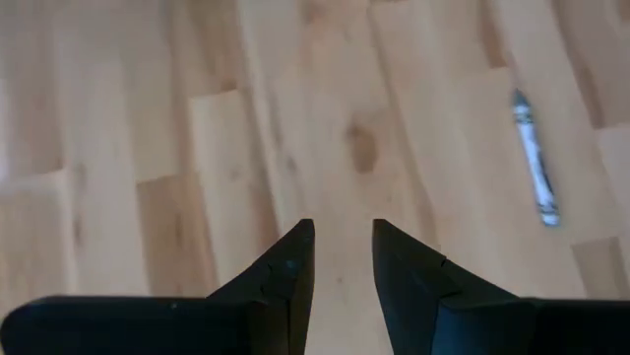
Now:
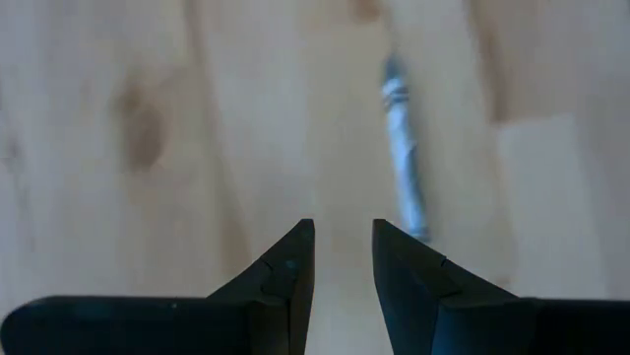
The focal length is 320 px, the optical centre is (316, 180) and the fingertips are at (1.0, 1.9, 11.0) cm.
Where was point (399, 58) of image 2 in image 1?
[521, 91]
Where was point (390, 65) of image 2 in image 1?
[515, 96]
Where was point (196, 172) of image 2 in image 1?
[398, 176]
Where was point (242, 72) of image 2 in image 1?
[421, 109]
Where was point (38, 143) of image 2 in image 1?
[304, 159]
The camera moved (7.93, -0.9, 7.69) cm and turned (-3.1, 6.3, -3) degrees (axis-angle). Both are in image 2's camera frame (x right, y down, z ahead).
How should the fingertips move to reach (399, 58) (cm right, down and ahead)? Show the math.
Same point in image 1: (521, 91)
Lens distortion: small
Corrected for the turn = (521, 91) rotated by (3.1, -6.3, 3) degrees = (482, 88)
Disparity in x = 482 - 399 = 83 px
Pixels from centre = 482 - 316 = 166 px
Depth = (focal length · move right - pixels from centre · move ahead) / disparity = (320 · 7.93 - 166 · 7.69) / 83 = (2537.6 - 1276.54) / 83 = 1261.06 / 83 = 15.2 cm
Right of the camera = (x - centre x) · depth / focal length = (399 - 316) · 15.2 / 320 = 3.9 cm
Down from the camera = (y - centre y) · depth / focal length = (58 - 180) · 15.2 / 320 = -5.8 cm
Offset = (right, down, depth) - fingertips = (3.9, -5.8, 15.2) - (1.0, 1.9, 11.0) = (2.9, -7.7, 4.2) cm
Between the fingers? no
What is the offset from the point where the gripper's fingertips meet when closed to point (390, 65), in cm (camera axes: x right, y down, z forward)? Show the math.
Same point in image 1: (515, 96)
Lens distortion: small
Corrected for the turn = (515, 96) rotated by (3.1, -6.3, 3) degrees = (476, 92)
Disparity in x = 476 - 390 = 86 px
Pixels from centre = 476 - 316 = 160 px
Depth = (focal length · move right - pixels from centre · move ahead) / disparity = (320 · 7.93 - 160 · 7.69) / 86 = (2537.6 - 1230.4) / 86 = 1307.2 / 86 = 15.2 cm
Right of the camera = (x - centre x) · depth / focal length = (390 - 316) · 15.2 / 320 = 3.5 cm
Down from the camera = (y - centre y) · depth / focal length = (65 - 180) · 15.2 / 320 = -5.5 cm
Offset = (right, down, depth) - fingertips = (3.5, -5.5, 15.2) - (1.0, 1.9, 11.0) = (2.5, -7.4, 4.2) cm
Between the fingers? no
